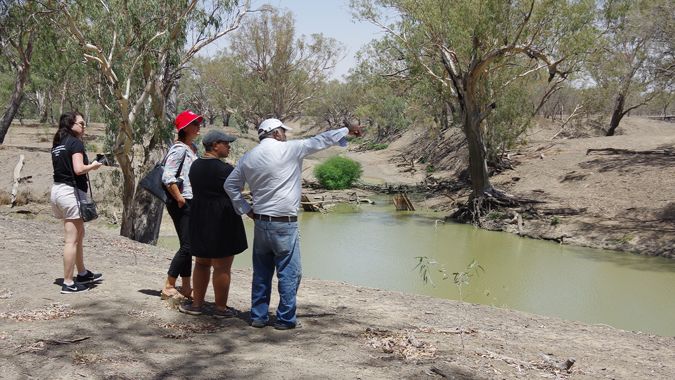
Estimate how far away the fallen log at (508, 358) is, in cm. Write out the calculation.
Endpoints: (485, 351), (533, 366)
Actual span ≈ 32.4 cm
Apparent span = √((533 - 485)² + (366 - 351)²) = 50 px
Focal length ≈ 470 px
Distance from the camera = focal length × actual span / apparent span = 470 × 32.4 / 50 = 304.6 cm
